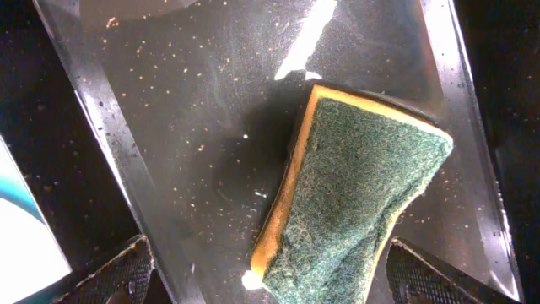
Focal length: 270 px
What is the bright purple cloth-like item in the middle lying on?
It's green with orange edges, not purple; it's on a dark, shiny surface.
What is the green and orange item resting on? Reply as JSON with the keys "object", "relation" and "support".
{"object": "green and orange item", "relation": "on", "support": "dark shiny surface with raised edges"}
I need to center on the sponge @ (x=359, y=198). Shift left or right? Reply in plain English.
To center on the sponge @ (x=359, y=198), the arm must translate right.
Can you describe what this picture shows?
A green scouring pad or sponge with orange edges lies on a dark, shiny, speckled surface with raised edges, with dark gripper tips at the bottom and something white and blue at the left.
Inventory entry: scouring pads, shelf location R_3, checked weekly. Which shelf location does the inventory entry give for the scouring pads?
R_3
